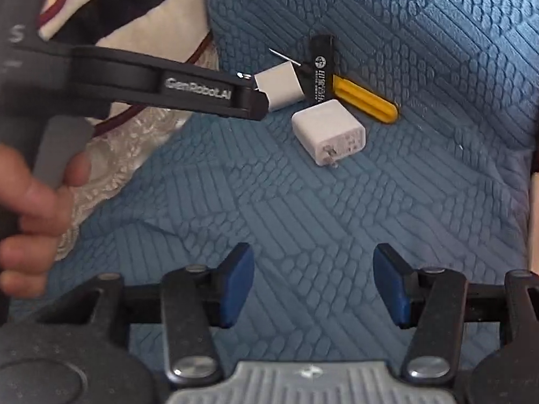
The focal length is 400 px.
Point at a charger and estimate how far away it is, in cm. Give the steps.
Position in the image: (326, 129)
Endpoints: (316, 104), (343, 157)
Size in the image = sqrt((343 - 316)^2 + (157 - 104)^2) = 59 px
Physical size ≈ 5.8 cm
Depth = focal length * physical size / size in the image = 400 * 5.8 / 59 = 39.3 cm
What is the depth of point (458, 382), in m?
0.055
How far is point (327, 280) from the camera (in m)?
0.291
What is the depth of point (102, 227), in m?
0.338
